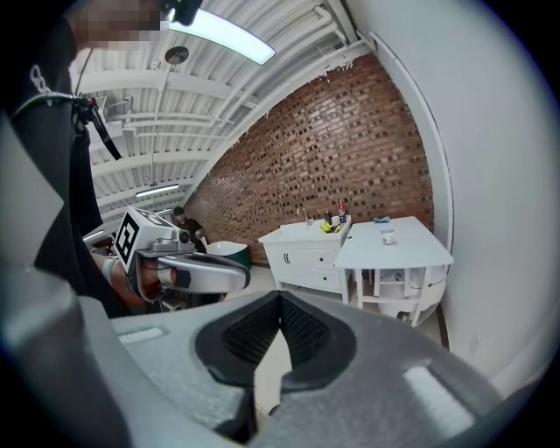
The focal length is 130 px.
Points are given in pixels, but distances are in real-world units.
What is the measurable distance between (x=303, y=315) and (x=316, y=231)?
135.0cm

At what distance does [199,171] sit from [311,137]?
3602mm

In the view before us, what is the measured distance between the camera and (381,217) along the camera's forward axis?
3.803 feet

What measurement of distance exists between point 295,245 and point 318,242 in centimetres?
26.9

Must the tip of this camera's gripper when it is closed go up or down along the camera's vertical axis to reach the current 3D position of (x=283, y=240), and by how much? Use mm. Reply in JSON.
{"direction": "down", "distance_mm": 114}

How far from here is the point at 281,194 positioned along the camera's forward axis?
185.9cm

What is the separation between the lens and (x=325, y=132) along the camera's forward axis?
125.2cm

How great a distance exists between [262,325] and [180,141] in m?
3.350

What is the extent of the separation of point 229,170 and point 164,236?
8.837 ft

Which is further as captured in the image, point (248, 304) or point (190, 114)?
point (190, 114)

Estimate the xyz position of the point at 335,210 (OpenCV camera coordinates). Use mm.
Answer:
(628, -163, 1453)

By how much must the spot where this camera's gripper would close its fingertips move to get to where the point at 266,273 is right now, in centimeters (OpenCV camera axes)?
(-25.3, 83.9, 222.7)

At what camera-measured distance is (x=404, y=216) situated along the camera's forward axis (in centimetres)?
101.1

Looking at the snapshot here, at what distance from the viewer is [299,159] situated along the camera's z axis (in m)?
1.540

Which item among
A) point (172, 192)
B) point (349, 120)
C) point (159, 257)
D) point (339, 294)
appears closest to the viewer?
point (159, 257)

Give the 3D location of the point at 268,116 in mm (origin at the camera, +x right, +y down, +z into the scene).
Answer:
(-181, -1557, 1604)

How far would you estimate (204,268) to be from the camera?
12.6 centimetres

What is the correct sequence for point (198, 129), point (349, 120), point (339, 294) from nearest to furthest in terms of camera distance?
point (349, 120), point (339, 294), point (198, 129)

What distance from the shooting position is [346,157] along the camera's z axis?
1.206 metres

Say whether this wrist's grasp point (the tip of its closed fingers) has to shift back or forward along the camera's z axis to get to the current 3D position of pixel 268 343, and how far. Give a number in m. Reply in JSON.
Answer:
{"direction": "back", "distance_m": 0.020}

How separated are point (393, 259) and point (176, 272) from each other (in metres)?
0.795

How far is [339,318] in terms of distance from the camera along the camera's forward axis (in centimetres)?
6.2

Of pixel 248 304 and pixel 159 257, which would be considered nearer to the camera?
pixel 248 304

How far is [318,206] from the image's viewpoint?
1566 mm

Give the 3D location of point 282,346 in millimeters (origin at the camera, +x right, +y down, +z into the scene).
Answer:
(13, 1068, 916)

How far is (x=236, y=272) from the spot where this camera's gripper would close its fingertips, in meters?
0.051

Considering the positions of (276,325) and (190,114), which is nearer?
(276,325)
